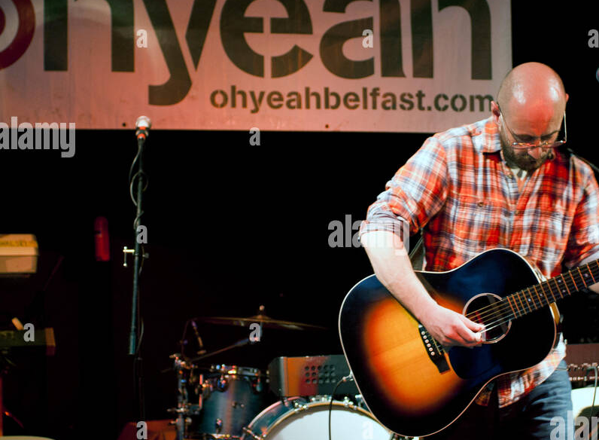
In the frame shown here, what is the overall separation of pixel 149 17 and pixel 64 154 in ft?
5.33

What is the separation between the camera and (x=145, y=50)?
424cm

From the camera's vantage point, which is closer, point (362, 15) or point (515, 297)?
point (515, 297)

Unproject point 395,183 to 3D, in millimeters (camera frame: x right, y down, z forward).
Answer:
(338, -128, 2784)

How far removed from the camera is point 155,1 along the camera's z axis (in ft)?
14.0

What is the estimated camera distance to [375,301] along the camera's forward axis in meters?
2.98

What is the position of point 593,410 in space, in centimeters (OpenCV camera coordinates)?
(150, 97, 390)

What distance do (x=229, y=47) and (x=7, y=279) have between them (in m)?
1.70

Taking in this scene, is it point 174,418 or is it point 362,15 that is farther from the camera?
point 174,418

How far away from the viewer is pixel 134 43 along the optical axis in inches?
167

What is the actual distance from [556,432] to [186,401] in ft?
8.85

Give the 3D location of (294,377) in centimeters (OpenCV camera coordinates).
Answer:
(-2, 78, 390)

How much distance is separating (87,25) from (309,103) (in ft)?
3.91

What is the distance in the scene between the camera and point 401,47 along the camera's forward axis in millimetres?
4285

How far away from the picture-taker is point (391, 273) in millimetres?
2676

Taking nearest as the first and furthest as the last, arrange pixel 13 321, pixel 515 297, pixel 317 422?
pixel 515 297 → pixel 317 422 → pixel 13 321

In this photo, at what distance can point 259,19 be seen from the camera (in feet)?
14.1

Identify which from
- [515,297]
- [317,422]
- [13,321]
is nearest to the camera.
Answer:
[515,297]

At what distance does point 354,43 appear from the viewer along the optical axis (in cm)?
428

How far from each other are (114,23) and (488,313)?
2593mm

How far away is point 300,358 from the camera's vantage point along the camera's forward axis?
3926mm

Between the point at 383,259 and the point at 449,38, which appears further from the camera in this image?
the point at 449,38

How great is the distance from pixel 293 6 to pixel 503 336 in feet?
7.70
